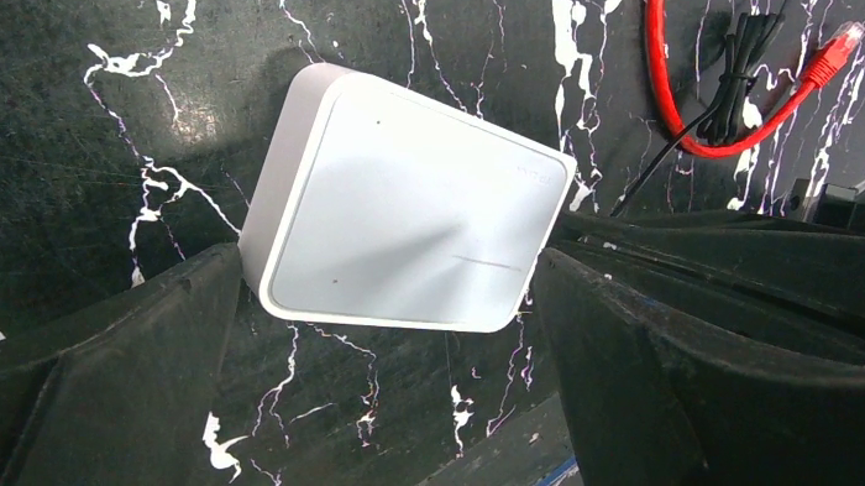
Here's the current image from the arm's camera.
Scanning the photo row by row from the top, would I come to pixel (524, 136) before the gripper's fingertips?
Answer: yes
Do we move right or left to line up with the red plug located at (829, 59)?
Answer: right
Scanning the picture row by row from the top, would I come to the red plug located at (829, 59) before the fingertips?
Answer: yes
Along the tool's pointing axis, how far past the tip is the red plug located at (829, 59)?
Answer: 162 millimetres
